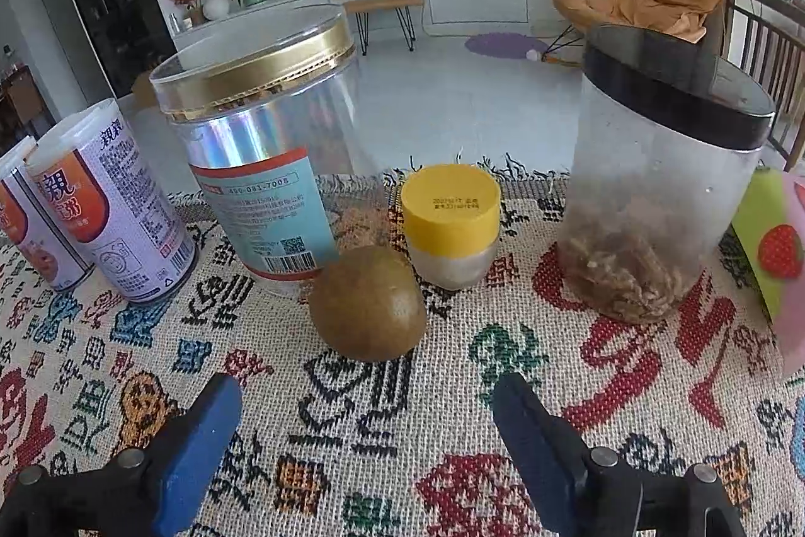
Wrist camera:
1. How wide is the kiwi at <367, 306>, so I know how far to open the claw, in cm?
4.5 centimeters
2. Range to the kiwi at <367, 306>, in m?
0.145 meters
